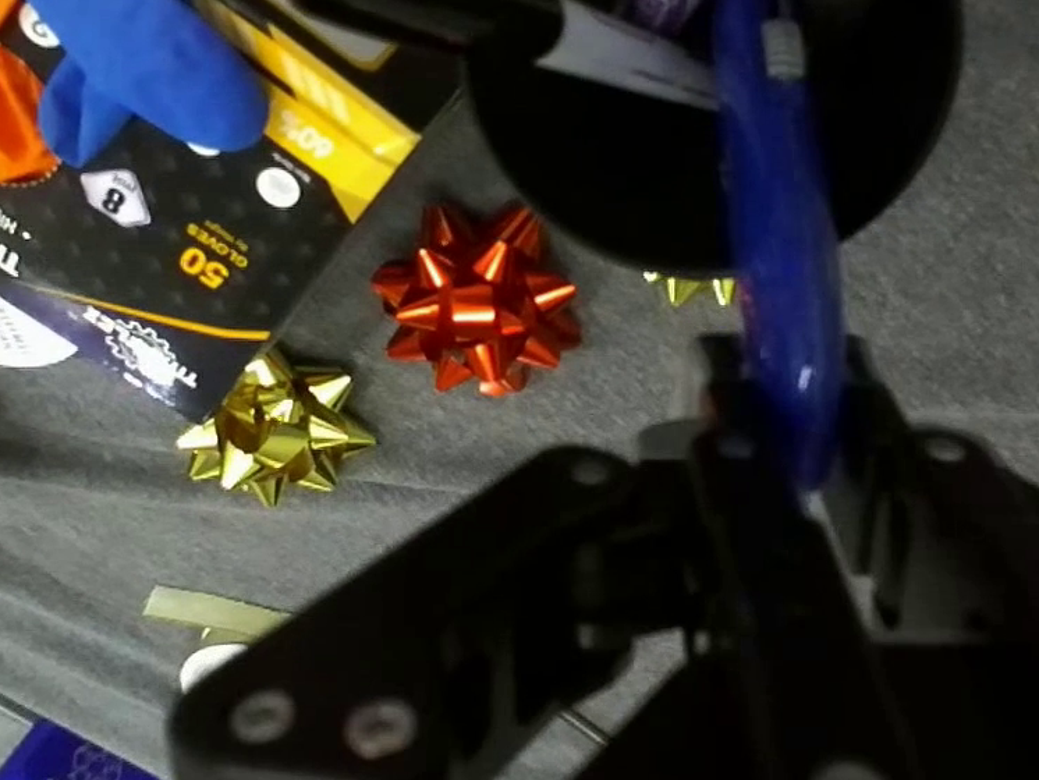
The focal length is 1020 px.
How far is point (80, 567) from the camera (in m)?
0.46
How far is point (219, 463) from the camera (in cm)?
36.6
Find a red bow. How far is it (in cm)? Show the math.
Position in the image: (477, 304)
Opposite edges: (385, 302), (573, 299)
Apparent span = sqrt((573 - 385)^2 + (302 - 299)^2) = 188 px
Real span ≈ 5.9 cm
Distance = focal length * real span / apparent span = 1020 * 5.9 / 188 = 32.0 cm
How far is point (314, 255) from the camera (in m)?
0.26
